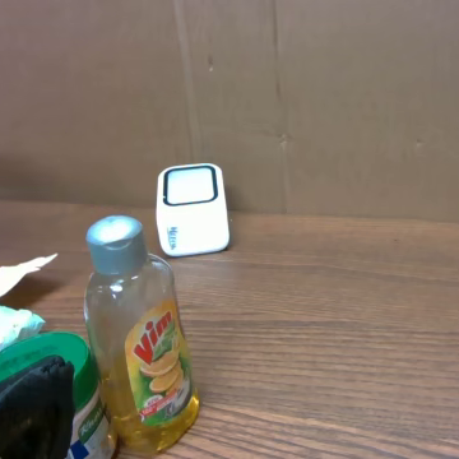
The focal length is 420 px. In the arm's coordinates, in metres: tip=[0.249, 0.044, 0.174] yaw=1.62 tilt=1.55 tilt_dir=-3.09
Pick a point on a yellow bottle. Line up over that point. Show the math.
Yellow bottle: at (131, 307)
Going straight down, the gripper lands: below the picture
Offset right in the picture ≈ -0.098 m
Offset up in the picture ≈ 0.129 m
Picture right, in the arm's axes = (cos(yaw), sin(yaw)) = (cos(1.62), sin(1.62)) = (-0.049, 0.999)
Picture up, in the arm's axes = (-sin(yaw), cos(yaw)) = (-0.999, -0.049)
Move = offset right × picture right + offset up × picture up = -0.098 × (-0.049, 0.999) + 0.129 × (-0.999, -0.049) = (-0.124, -0.104) m
New position = tip + move = (0.249, 0.044) + (-0.124, -0.104) = (0.125, -0.060) m
Distance to move = √((-0.124)² + (-0.104)²) = 0.162 m
Lined up before moving (within 0.02 m)? 0.162 ≥ 0.02, so no
